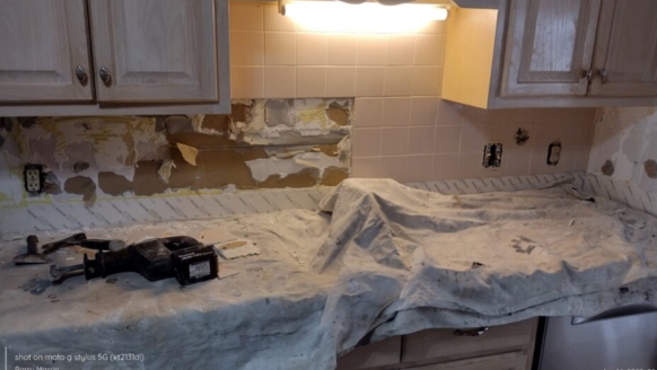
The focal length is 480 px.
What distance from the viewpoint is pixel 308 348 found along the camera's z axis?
4.37 feet

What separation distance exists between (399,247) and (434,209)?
0.35 meters

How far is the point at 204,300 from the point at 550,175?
67.8 inches

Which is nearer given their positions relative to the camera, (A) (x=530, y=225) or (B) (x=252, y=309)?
(B) (x=252, y=309)

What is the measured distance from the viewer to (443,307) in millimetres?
1385

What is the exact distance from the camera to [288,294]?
53.1 inches

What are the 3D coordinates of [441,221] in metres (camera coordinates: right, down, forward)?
(0.41, 0.13, 1.77)

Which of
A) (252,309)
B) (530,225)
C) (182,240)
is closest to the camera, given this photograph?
(252,309)

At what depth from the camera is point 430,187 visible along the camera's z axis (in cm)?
213

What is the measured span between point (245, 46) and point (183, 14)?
40 centimetres

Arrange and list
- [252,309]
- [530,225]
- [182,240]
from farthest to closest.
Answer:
[530,225], [182,240], [252,309]

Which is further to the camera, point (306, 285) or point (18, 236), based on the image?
point (18, 236)

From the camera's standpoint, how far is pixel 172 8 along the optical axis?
1.37 m

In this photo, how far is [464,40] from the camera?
1.85 meters

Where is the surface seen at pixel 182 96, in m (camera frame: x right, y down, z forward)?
(-0.44, -0.27, 1.45)

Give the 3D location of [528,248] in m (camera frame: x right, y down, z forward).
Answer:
(0.67, 0.21, 1.63)

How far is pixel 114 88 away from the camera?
1.39 meters

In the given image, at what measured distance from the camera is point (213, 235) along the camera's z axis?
171 cm

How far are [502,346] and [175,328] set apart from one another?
1.05 metres

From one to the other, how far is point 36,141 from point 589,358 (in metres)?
2.06

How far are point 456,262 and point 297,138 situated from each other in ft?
2.58

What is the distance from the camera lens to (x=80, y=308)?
4.08 ft
